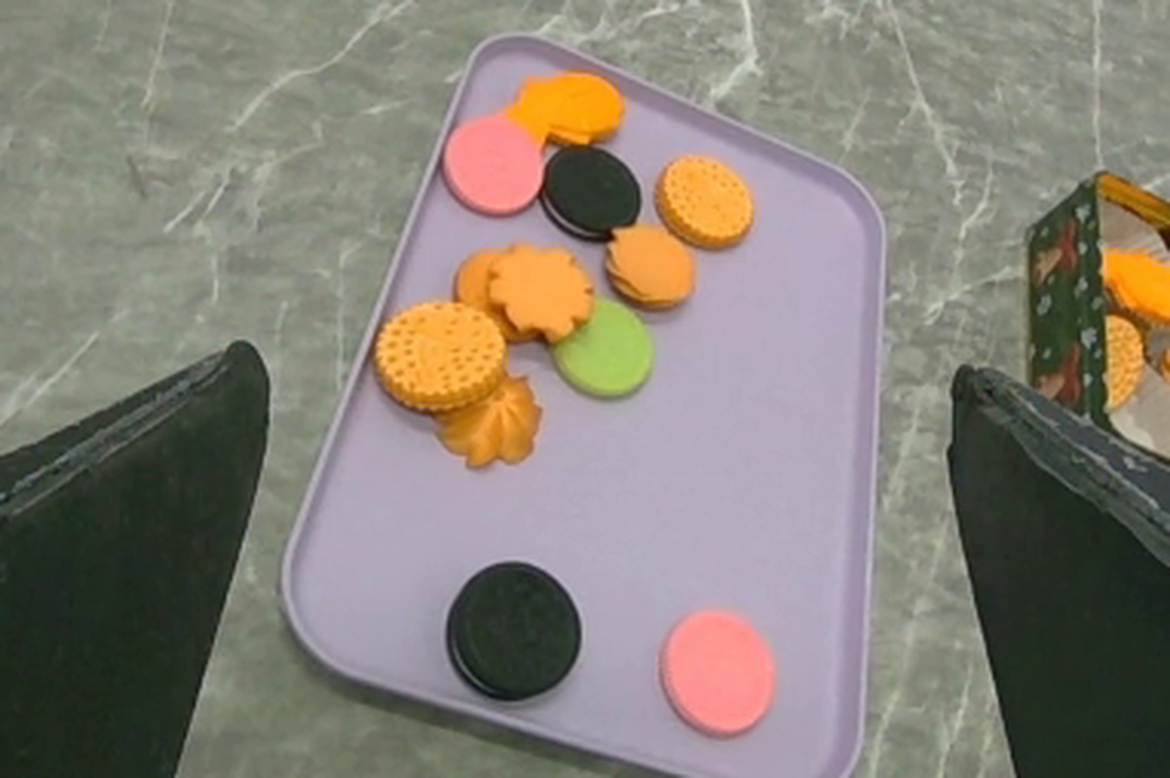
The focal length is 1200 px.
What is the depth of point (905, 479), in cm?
53.4
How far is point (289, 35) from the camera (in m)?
0.524
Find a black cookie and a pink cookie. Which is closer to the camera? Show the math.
Black cookie: pixel (516, 620), depth ≈ 40.9 cm
Pink cookie: pixel (494, 166), depth ≈ 51.6 cm
Comparison: 40.9 < 51.6
Closer to the camera: black cookie
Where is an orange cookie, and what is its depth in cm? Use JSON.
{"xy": [699, 191], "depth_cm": 55.7}
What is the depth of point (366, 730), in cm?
38.5
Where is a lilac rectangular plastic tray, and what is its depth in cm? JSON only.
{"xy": [712, 488], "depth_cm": 48.5}
